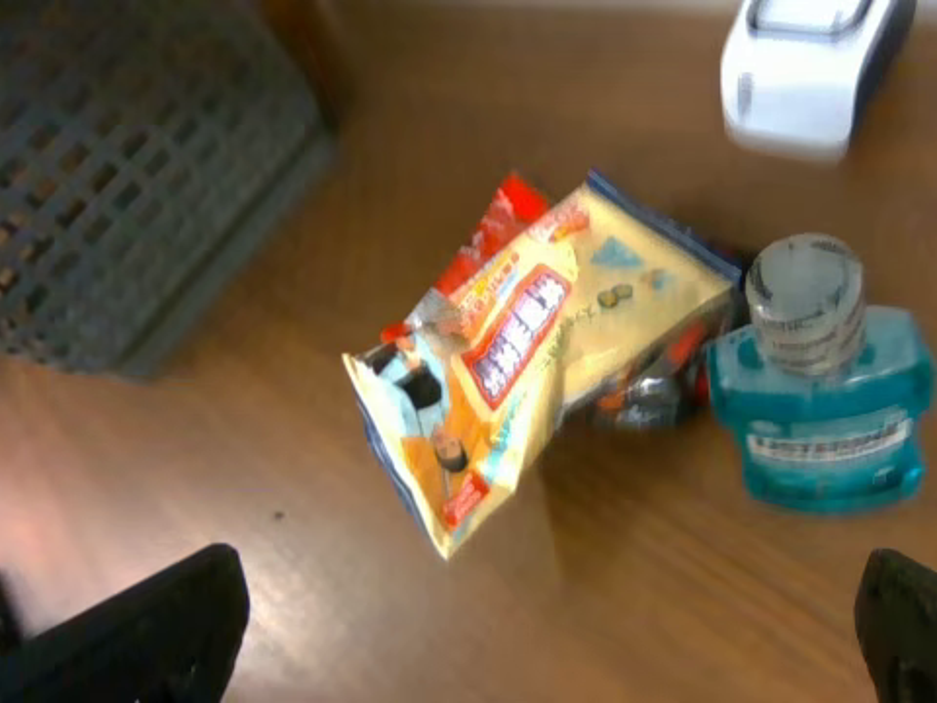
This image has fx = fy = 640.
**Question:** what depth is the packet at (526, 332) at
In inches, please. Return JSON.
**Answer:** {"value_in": 14.0}

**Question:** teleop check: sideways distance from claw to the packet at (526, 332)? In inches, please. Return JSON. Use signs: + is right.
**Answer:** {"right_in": -0.6}

